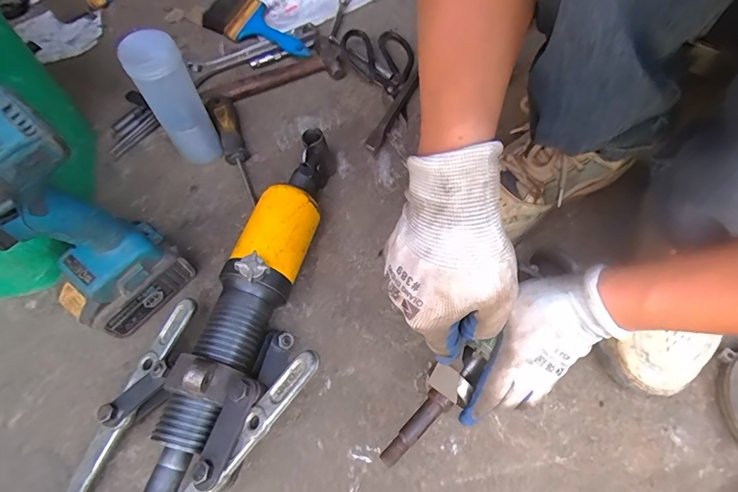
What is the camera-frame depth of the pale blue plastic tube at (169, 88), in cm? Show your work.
Edge pixels: (134, 32), (217, 159)
Actual size across the line of sight ≈ 17.9 cm
Apparent size = √((217 − 134)² + (159 − 32)²) = 152 px
Focal length ≈ 410 px
Depth = focal length × actual size ÷ apparent size = 410 × 17.9 ÷ 152 = 48.3 cm
